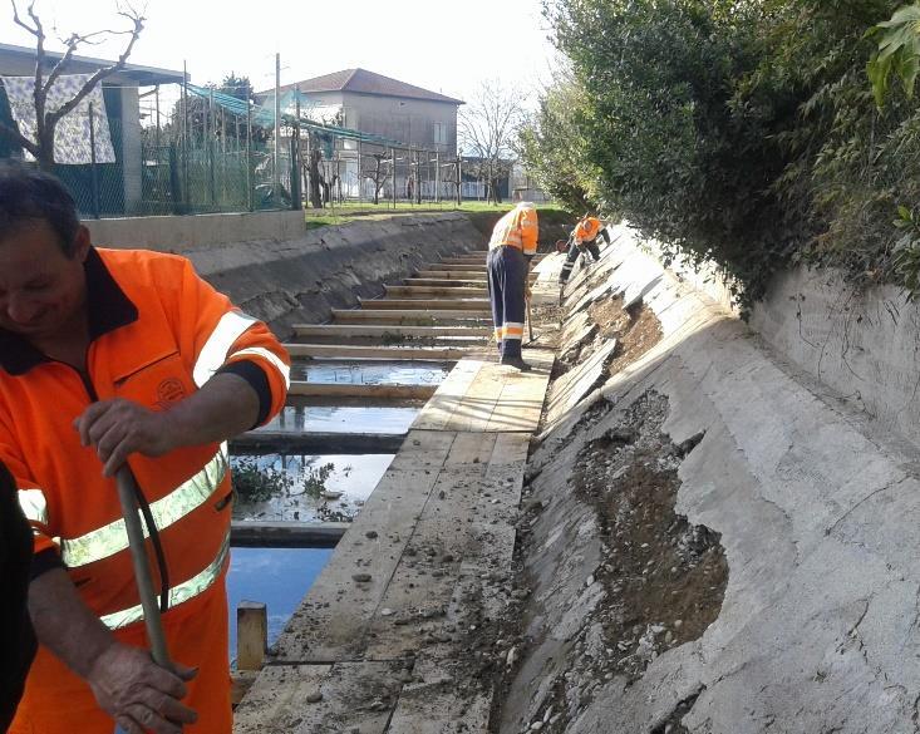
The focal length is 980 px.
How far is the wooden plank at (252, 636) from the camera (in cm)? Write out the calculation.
Opposite edges: (252, 602), (251, 671)
True size ≈ 31.8 cm
Size in pixels = √((252 − 251)² + (671 − 602)²) = 69 px
Distance from the camera = focal length × true size / size in pixels = 980 × 31.8 / 69 = 451.7 cm
